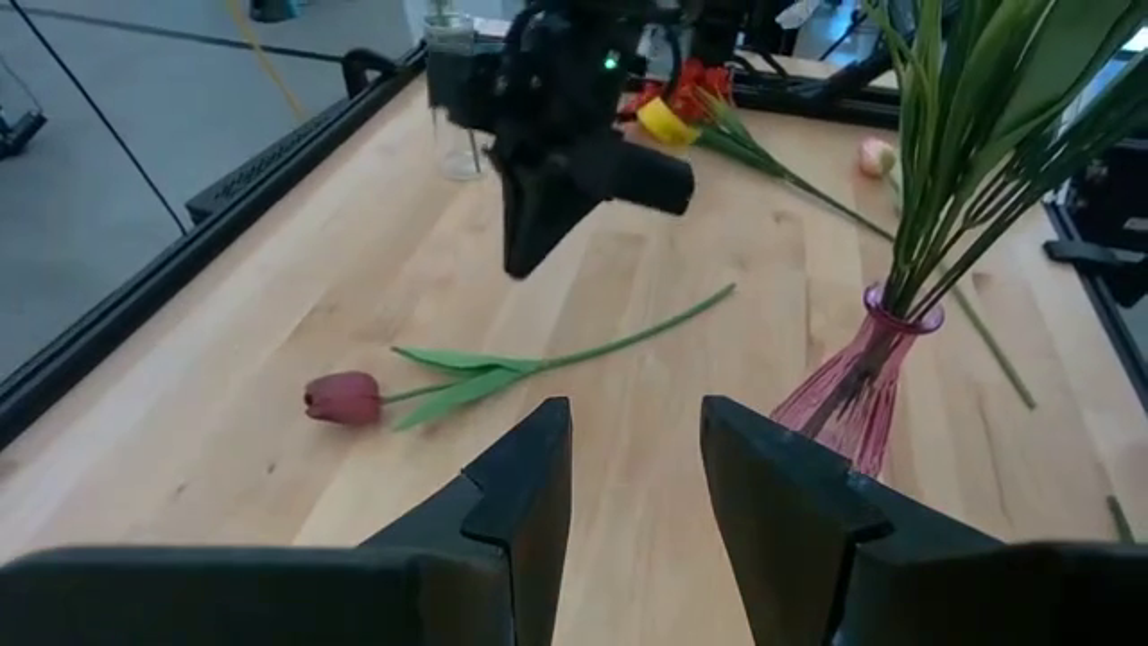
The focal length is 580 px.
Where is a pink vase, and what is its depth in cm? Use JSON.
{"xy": [838, 406], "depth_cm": 31.4}
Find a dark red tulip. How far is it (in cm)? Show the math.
Pixel: (341, 397)
Endpoints: (304, 399), (381, 399)
Apparent size = 381 - 304 = 77 px
Actual size: about 4.7 cm
Depth = focal length * actual size / apparent size = 580 * 4.7 / 77 = 35.4 cm
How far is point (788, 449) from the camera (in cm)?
8.1
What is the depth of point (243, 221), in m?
0.53
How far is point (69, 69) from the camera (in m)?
2.64
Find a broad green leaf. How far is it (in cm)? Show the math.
Pixel: (495, 379)
Endpoints: (399, 424), (515, 370)
Apparent size = sqrt((515 - 399)^2 + (424 - 370)^2) = 128 px
Actual size: about 8.7 cm
Depth = focal length * actual size / apparent size = 580 * 8.7 / 128 = 39.4 cm
